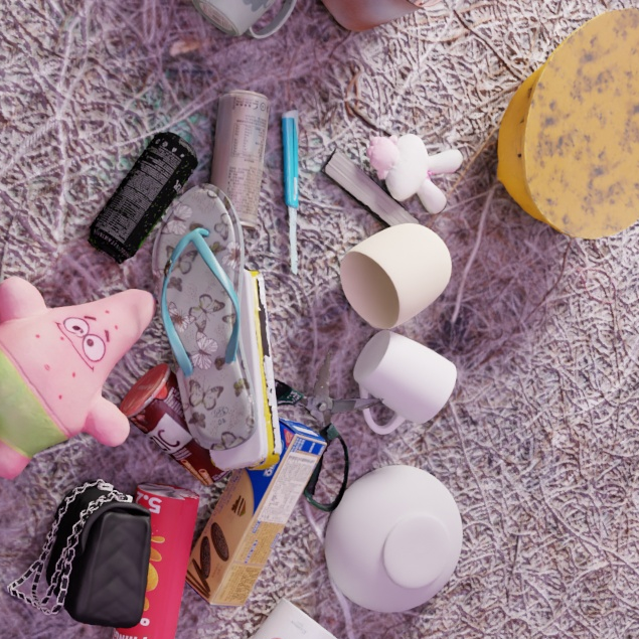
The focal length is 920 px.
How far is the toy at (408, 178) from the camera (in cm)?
103.8
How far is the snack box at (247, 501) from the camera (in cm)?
98.5
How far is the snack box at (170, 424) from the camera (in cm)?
96.1
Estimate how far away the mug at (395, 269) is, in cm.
102.3
